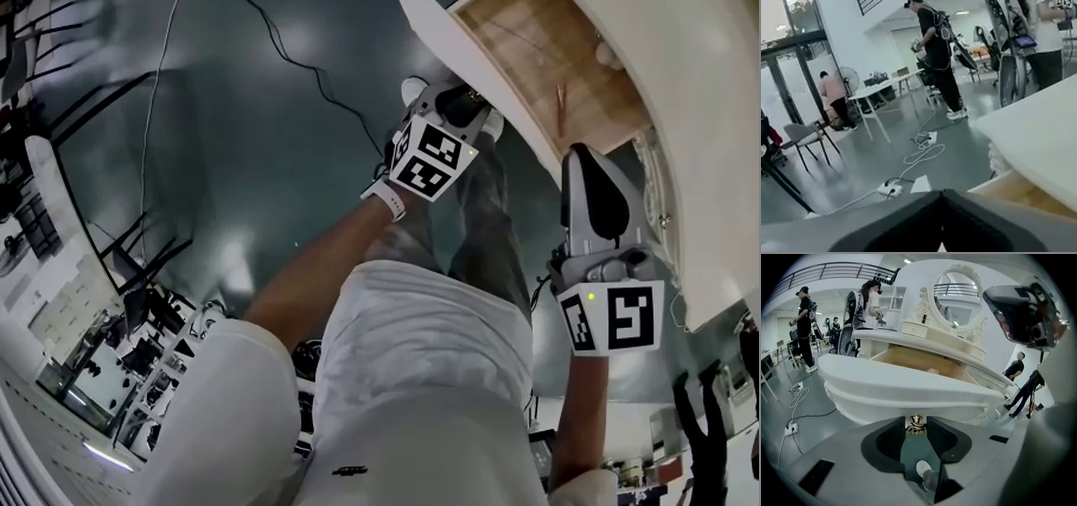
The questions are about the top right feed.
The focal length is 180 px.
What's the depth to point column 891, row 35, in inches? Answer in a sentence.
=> Seen from the camera, point column 891, row 35 lies at a depth of 221.8 in.
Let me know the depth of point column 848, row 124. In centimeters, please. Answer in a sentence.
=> From the viewpoint of this photo, point column 848, row 124 is 402.1 cm away.
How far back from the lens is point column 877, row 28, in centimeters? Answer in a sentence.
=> The range from the camera to point column 877, row 28 is 544.8 cm.
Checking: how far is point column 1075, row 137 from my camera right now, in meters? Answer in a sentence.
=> The camera sees point column 1075, row 137 at a depth of 0.257 m.
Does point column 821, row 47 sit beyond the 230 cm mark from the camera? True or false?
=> True
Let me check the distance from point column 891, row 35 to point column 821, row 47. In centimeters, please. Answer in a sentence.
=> The estimated distance from point column 821, row 47 to point column 891, row 35 is 223.4 cm.
